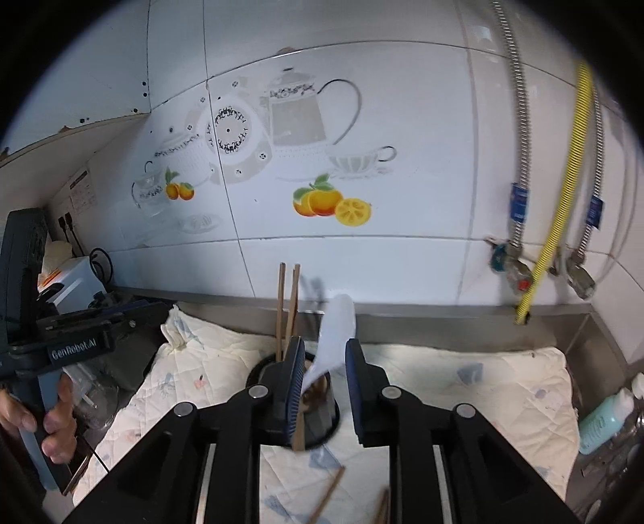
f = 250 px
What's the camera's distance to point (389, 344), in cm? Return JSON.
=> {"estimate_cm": 37.2}
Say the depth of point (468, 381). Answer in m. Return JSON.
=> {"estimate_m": 0.321}
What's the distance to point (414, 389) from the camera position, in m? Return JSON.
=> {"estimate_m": 0.345}
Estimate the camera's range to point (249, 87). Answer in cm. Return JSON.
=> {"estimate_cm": 23.1}
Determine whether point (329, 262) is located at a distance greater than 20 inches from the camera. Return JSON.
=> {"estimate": false}
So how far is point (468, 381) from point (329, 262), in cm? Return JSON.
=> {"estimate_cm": 29.3}
